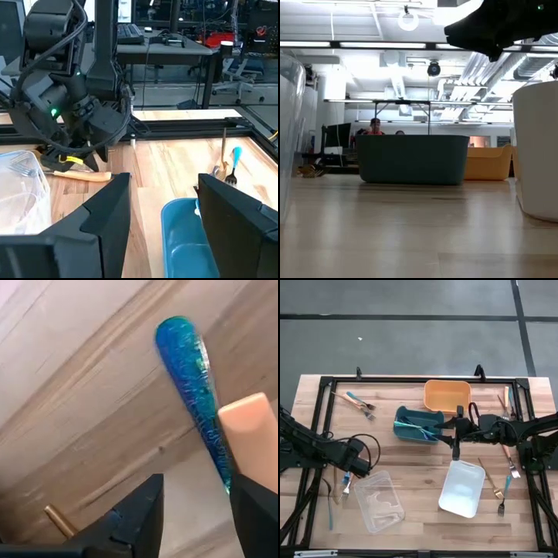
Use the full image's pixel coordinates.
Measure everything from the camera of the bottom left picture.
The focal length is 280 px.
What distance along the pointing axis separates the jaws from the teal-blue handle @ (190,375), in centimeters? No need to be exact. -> approx. 2 cm
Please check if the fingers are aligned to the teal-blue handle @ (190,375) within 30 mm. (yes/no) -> no
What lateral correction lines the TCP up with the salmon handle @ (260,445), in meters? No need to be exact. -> 0.02 m to the right
